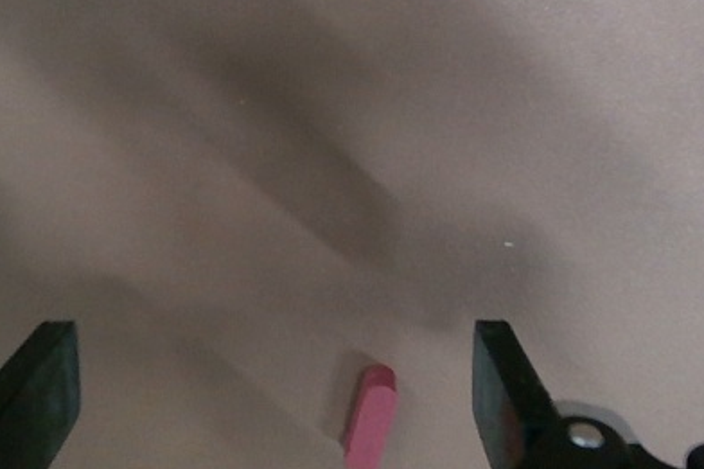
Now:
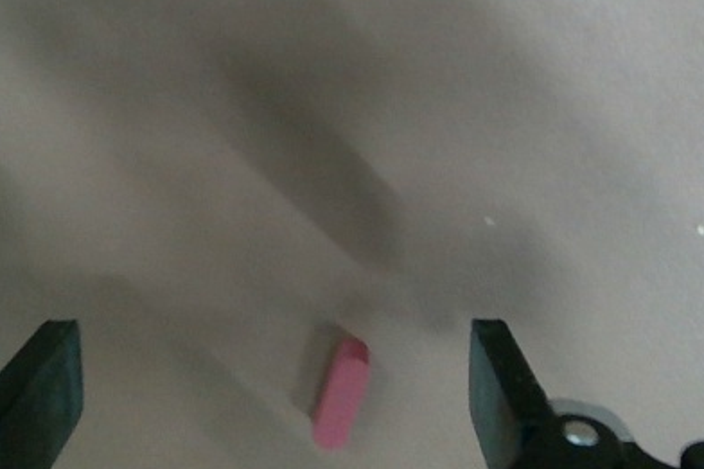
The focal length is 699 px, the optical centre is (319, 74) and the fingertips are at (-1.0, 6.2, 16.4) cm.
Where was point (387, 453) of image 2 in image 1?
out of view
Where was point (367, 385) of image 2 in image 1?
[395, 410]
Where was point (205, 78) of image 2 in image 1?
[202, 91]
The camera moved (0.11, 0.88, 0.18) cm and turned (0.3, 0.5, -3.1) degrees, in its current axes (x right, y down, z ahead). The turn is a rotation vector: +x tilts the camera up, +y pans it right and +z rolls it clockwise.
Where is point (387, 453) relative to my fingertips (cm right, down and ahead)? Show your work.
In image 1: out of view, so can't triangulate
Depth by eye ≈ 18.5 cm
Right of the camera = (x - centre x) * depth / focal length = (387 - 319) * 18.5 / 699 = 1.8 cm
Down from the camera = (y - centre y) * depth / focal length = (453 - 74) * 18.5 / 699 = 10.0 cm
From the fingertips = (right, down, depth) - fingertips = (1.8, 10.0, 18.5) - (-1.0, 6.2, 16.4) = (2.8, 3.8, 2.1) cm
Is that point where the fingertips would close? no
